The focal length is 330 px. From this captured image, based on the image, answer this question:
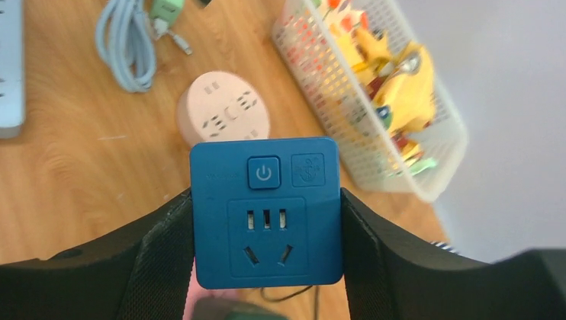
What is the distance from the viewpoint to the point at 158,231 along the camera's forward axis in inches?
3.79

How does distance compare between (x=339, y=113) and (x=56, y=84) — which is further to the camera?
(x=339, y=113)

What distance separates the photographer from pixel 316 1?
47.1 centimetres

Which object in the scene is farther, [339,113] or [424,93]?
[424,93]

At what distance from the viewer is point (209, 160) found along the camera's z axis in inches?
5.05

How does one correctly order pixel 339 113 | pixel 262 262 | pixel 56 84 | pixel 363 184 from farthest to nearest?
pixel 363 184 → pixel 339 113 → pixel 56 84 → pixel 262 262

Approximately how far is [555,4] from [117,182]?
0.604 metres

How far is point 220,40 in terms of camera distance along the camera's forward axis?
41.7cm

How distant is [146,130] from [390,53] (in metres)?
0.413

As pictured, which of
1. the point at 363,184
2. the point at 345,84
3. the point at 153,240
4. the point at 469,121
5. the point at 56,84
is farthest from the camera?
the point at 469,121

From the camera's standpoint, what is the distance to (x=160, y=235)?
9.8cm

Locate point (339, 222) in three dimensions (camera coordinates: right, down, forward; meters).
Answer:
(0.022, 0.024, 0.127)

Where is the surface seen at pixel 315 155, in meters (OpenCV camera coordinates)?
(0.013, -0.002, 0.127)

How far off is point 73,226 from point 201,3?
7.69 inches

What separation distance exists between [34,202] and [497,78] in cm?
62.2

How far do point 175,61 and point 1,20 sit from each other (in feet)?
0.497

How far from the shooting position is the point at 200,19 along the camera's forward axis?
1.334 feet

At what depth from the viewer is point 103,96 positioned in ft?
0.980

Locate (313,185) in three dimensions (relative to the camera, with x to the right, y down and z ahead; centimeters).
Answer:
(1.2, 1.0, 12.6)

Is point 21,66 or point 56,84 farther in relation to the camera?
point 56,84

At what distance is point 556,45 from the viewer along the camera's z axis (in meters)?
0.464

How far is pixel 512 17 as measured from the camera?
1.605ft

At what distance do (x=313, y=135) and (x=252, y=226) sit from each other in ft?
1.174
